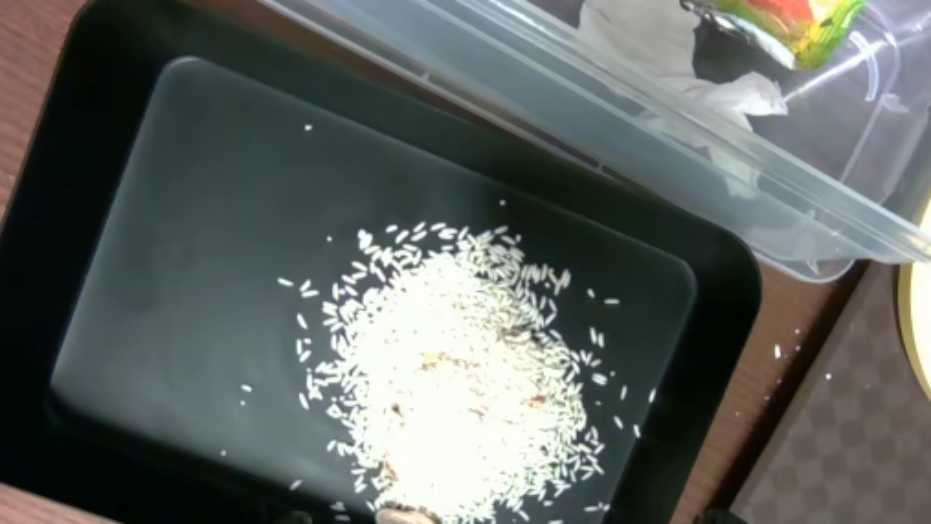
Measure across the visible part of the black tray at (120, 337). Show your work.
Real span ≈ 27.5 cm
Opposite edges: (8, 213), (695, 457)
Span in pixels = √((695 - 8)² + (457 - 213)²) = 729 px
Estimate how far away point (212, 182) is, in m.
0.250
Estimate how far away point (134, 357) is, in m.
0.254
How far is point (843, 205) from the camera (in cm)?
17.0
